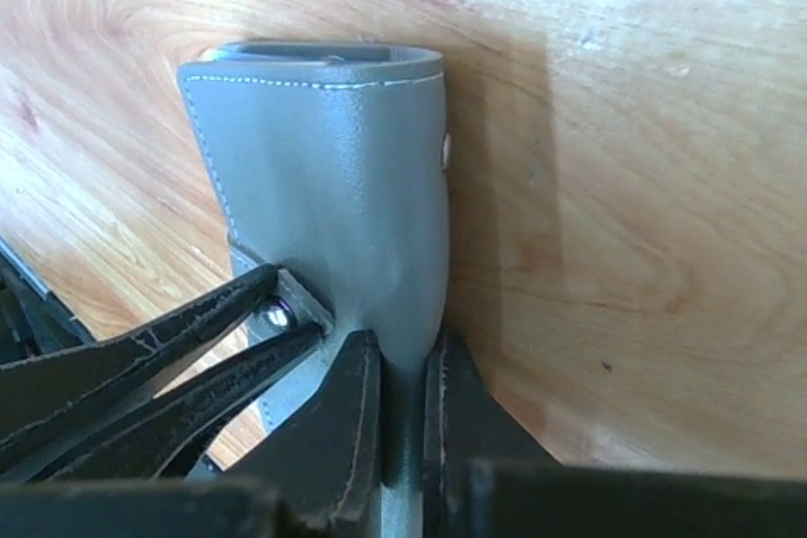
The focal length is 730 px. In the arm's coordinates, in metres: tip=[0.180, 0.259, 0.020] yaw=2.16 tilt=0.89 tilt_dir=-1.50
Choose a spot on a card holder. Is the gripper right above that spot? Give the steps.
Card holder: pixel (341, 187)
Spot straight below the gripper: (374, 353)
Error right in the image ≈ 0.004 m
Error up in the image ≈ 0.040 m
Image right, in the arm's axes = (cos(yaw), sin(yaw)) = (cos(2.16), sin(2.16)) = (-0.556, 0.831)
Image up, in the arm's axes = (-sin(yaw), cos(yaw)) = (-0.831, -0.556)
Move = error right × image right + error up × image up = 0.004 × (-0.556, 0.831) + 0.040 × (-0.831, -0.556) = (-0.035, -0.019) m
Goal = tip + move = (0.180, 0.259) + (-0.035, -0.019) = (0.145, 0.240) m
Distance to move = √((-0.035)² + (-0.019)²) = 0.040 m
Lined up (within 0.02 m)? 0.040 ≥ 0.02, so no
